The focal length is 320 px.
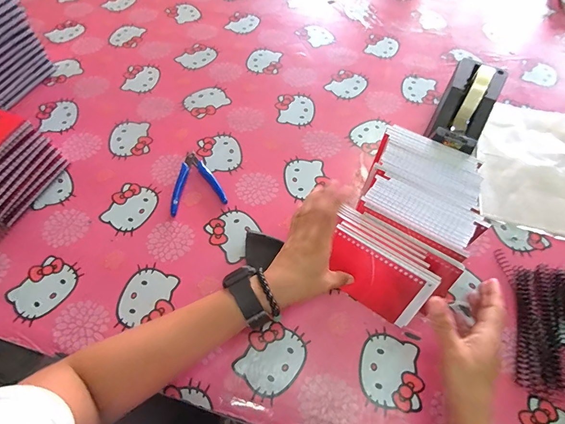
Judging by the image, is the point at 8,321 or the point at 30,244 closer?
the point at 8,321

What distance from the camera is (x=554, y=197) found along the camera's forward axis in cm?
52.1

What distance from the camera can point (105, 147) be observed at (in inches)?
22.05

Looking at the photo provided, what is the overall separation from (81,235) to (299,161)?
0.353 metres

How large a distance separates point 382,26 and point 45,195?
760 mm

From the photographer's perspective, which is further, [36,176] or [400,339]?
[36,176]

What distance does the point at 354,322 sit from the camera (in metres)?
0.417

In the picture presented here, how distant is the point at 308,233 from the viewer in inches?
14.88

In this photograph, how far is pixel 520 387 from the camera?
375 mm

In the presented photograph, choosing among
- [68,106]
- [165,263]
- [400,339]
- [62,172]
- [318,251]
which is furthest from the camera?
[68,106]

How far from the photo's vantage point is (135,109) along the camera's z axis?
1.983 feet

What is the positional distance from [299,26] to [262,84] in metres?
0.210

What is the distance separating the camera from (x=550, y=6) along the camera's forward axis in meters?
0.817

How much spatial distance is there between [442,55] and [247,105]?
437 mm

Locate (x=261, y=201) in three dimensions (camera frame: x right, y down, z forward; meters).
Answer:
(-0.032, -0.017, 0.509)

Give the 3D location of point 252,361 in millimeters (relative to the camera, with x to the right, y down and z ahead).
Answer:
(-36, 182, 395)

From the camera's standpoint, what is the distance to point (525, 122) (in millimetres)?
591

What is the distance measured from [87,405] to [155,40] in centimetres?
69.6

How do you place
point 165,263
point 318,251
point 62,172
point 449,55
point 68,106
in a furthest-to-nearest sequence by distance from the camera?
point 449,55 > point 68,106 > point 62,172 > point 165,263 > point 318,251

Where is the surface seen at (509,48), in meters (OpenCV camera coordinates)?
(0.497, -0.357, 0.708)

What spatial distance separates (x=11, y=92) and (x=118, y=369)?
590 mm

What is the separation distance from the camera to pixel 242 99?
621mm

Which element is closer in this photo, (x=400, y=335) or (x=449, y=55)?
(x=400, y=335)
